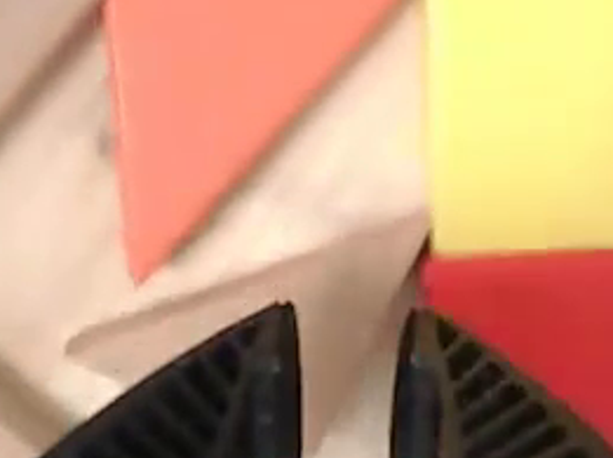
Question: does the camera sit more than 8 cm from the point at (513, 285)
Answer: Yes.

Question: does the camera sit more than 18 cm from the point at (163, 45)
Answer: No.

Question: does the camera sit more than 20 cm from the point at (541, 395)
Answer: No.

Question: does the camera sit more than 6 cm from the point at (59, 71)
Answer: Yes.

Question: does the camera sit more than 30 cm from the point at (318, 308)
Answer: No.

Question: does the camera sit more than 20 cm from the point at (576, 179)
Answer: No.

